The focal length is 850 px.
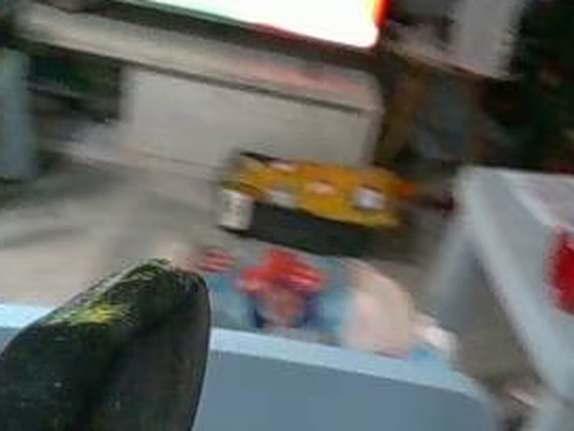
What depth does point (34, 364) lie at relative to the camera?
0.073 metres

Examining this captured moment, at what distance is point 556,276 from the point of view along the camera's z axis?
1.011 m

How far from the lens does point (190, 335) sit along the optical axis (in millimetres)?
95

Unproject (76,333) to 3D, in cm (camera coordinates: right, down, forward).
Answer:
(-1.8, 1.0, 7.7)

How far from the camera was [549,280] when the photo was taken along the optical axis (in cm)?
103.2

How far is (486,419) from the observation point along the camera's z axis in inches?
21.58

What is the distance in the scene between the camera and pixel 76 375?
0.071m

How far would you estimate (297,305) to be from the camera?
1.391 metres

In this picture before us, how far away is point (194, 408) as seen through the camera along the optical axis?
10.3 cm

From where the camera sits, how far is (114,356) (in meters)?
0.075
